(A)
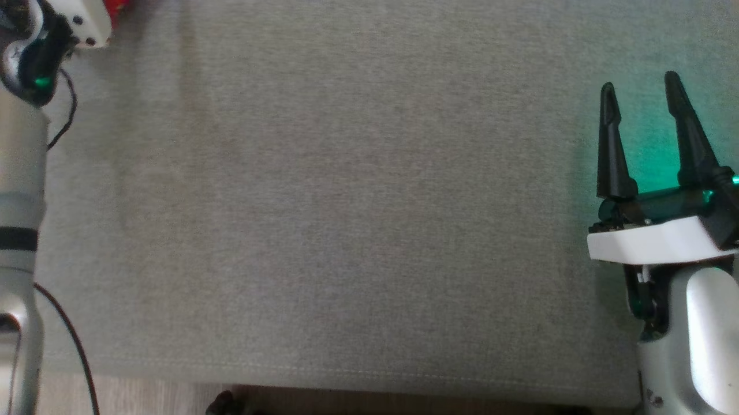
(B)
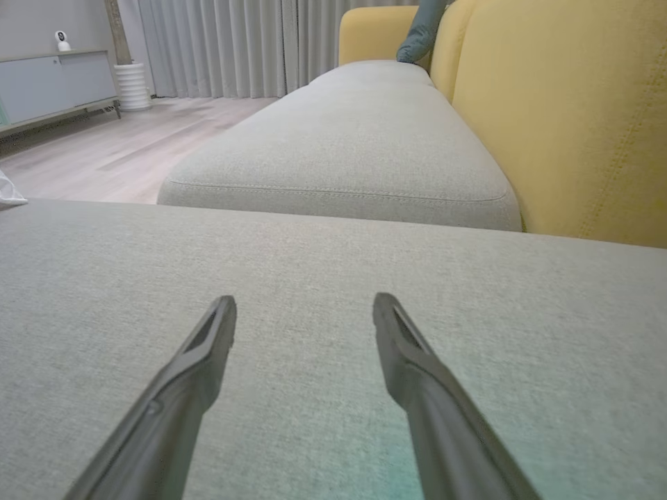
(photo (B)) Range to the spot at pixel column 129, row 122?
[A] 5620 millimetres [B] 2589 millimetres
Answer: [B] 2589 millimetres
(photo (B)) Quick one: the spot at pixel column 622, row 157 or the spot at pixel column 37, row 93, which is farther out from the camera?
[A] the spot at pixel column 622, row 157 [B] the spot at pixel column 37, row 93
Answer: [B] the spot at pixel column 37, row 93
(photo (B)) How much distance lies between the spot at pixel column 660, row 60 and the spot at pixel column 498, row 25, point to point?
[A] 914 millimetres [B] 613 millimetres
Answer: [B] 613 millimetres
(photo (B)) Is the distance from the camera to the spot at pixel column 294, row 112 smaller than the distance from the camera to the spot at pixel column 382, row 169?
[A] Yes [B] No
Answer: [B] No
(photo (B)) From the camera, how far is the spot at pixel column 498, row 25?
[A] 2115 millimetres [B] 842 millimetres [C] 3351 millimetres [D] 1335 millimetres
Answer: [B] 842 millimetres
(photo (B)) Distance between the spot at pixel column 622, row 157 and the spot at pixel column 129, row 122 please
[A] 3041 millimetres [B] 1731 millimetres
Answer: [A] 3041 millimetres
